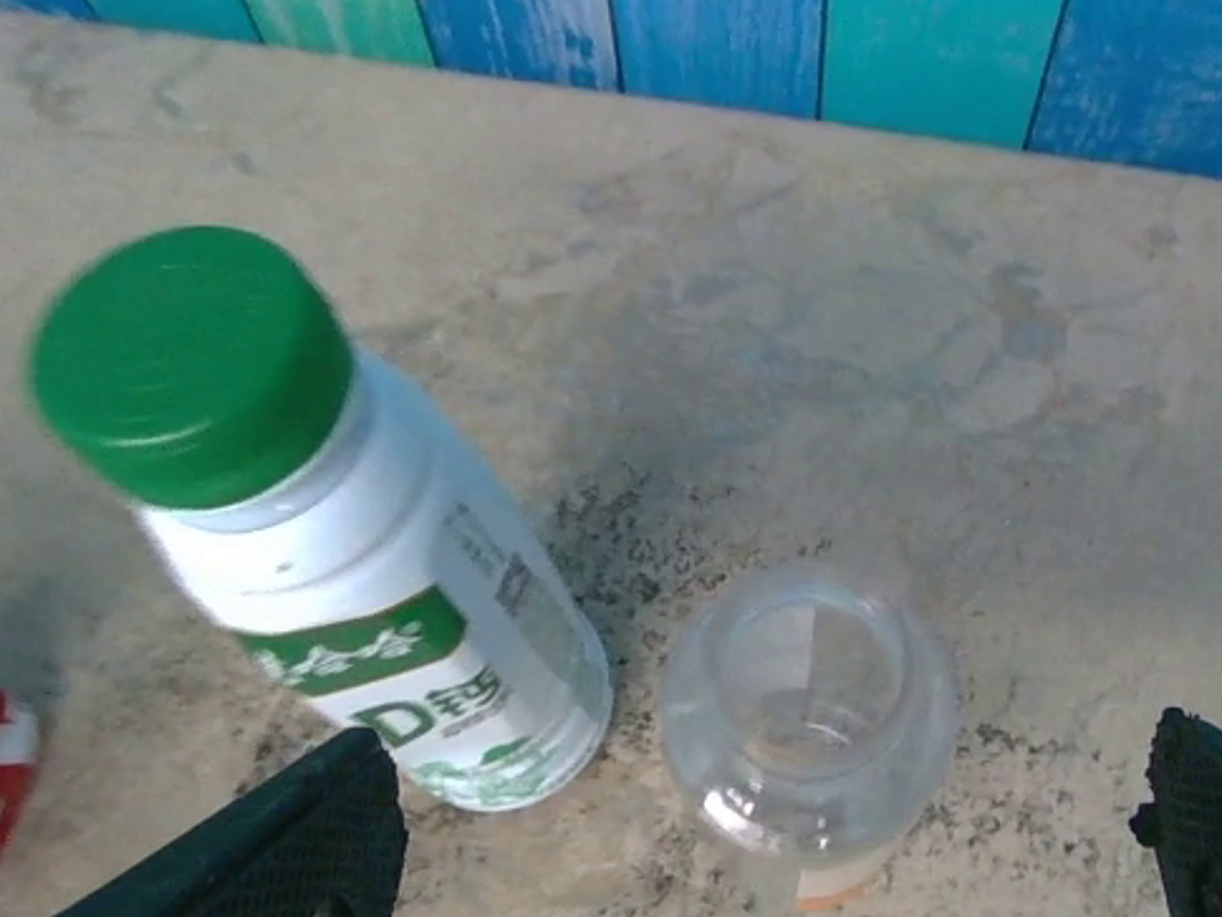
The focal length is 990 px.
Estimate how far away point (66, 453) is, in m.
0.360
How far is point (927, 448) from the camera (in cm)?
35.5
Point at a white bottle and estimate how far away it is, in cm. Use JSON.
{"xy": [392, 599], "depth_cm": 17.1}
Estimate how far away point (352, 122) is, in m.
0.444
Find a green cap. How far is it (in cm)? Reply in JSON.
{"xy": [190, 367], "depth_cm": 13.3}
